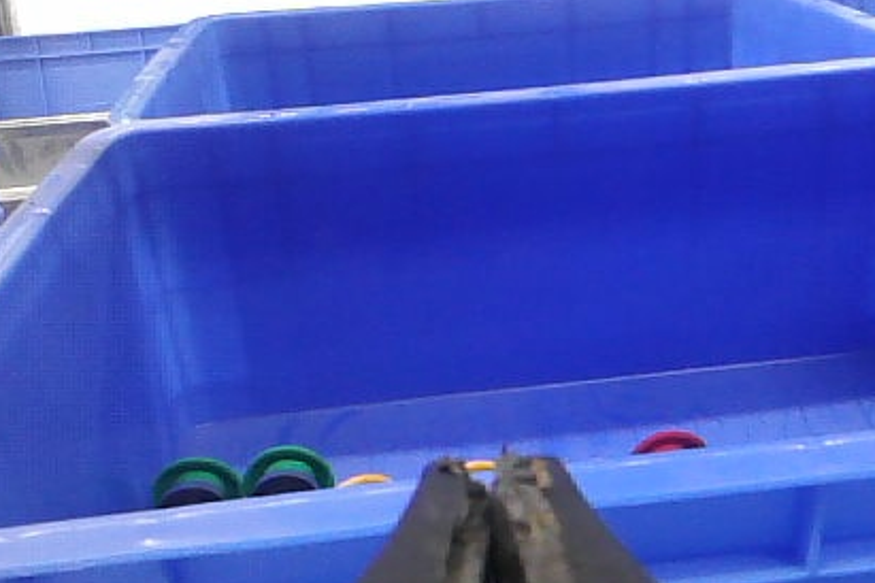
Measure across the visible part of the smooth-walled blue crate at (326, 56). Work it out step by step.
Physical span ≈ 42.9 cm
Opposite edges: (146, 70), (859, 14)
Span in the image = √((859 − 146)² + (70 − 14)²) = 715 px
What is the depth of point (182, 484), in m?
0.436
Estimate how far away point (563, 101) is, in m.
0.491
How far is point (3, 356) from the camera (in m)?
0.315
